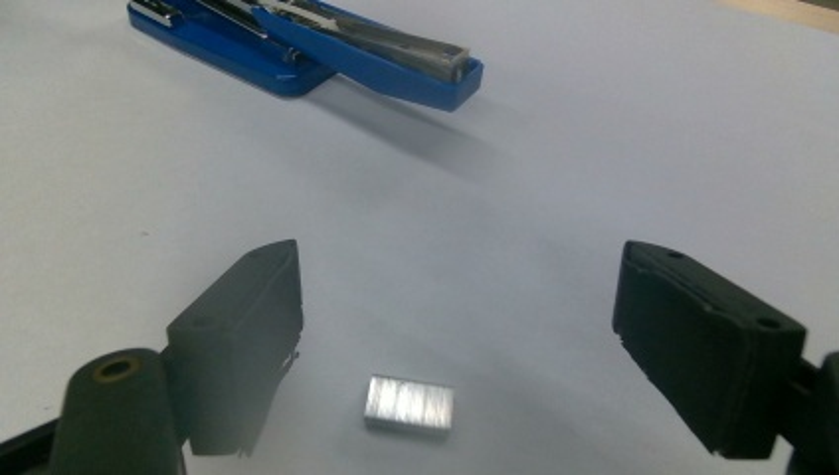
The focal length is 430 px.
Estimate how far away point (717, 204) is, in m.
0.180
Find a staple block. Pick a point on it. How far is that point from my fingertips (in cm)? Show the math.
Where the fingertips would meet: at (452, 270), depth ≈ 11.2 cm
Staple block: at (410, 406), depth ≈ 12.2 cm
Forward = object depth - fingertip depth = 12.2 - 11.2 = 1.0 cm
Right of the fingertips ≈ -1.1 cm
Down from the fingertips ≈ 4.0 cm
Straight-line distance = sqrt(forward^2 + right^2 + down^2) = sqrt(1.0^2 + (-1.1)^2 + 4.0^2) = 4.3 cm
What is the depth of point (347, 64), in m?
0.189
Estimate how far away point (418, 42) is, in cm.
17.5
